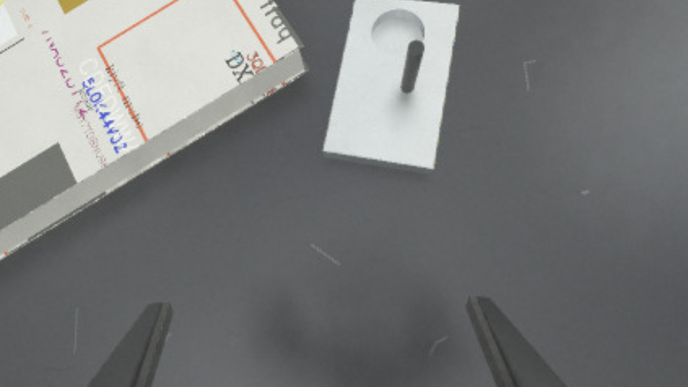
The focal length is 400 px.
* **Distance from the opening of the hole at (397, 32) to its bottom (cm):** 0.6 cm
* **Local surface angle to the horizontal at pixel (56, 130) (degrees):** 0°
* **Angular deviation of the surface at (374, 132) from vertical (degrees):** 90°
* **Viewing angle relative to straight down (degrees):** 13°
